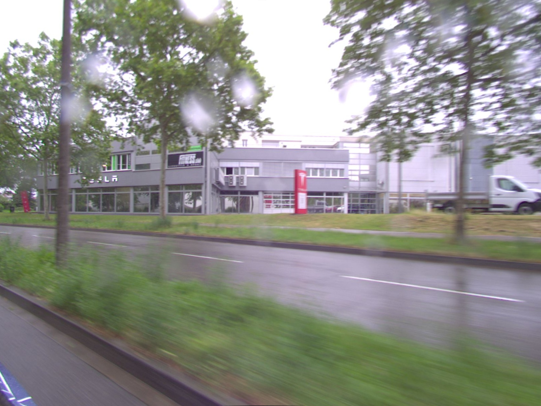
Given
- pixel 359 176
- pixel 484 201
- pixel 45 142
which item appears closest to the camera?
pixel 484 201

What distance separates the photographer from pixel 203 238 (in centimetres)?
1448

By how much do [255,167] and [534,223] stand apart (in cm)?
3166

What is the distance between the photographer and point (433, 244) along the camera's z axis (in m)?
9.94

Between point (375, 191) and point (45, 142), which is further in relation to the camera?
point (375, 191)

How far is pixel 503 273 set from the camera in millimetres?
7881

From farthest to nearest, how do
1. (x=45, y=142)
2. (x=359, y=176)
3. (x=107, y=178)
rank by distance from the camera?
(x=359, y=176) > (x=107, y=178) > (x=45, y=142)

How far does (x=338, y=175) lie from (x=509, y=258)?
36.1m

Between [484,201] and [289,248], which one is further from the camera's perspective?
[484,201]

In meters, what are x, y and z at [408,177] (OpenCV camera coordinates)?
(17.85, -3.19, 43.96)

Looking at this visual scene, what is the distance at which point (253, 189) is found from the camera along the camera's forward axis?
1670 inches

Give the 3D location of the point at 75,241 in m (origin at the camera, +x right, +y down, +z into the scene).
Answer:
(-8.97, 1.70, 15.39)

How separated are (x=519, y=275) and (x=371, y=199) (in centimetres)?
3979

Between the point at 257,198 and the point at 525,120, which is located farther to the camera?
the point at 257,198

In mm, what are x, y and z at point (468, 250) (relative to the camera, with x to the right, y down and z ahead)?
(5104, 1181, 8788)

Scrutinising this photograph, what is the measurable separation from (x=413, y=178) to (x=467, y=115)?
36099 mm

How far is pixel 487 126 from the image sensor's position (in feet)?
39.9

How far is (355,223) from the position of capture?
19.3m

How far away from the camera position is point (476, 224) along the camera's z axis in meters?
15.6

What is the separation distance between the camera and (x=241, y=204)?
4254 centimetres

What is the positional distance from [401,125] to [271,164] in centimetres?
3010

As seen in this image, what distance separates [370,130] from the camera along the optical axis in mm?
12625

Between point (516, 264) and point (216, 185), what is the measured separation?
30.3 m
